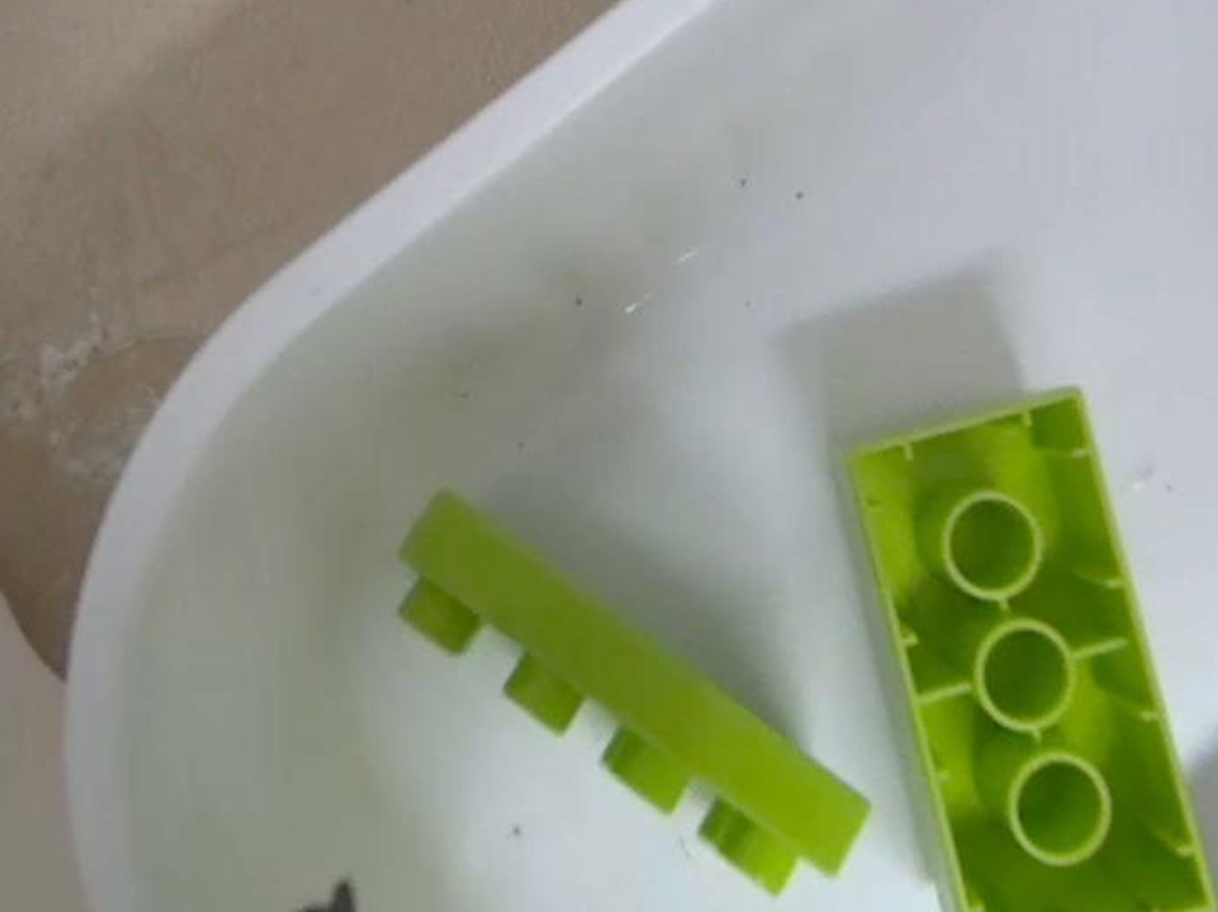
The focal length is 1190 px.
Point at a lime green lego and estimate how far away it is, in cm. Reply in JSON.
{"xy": [1060, 806], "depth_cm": 15.2}
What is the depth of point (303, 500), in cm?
14.0
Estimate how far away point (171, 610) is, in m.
0.117
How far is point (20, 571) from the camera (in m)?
0.176
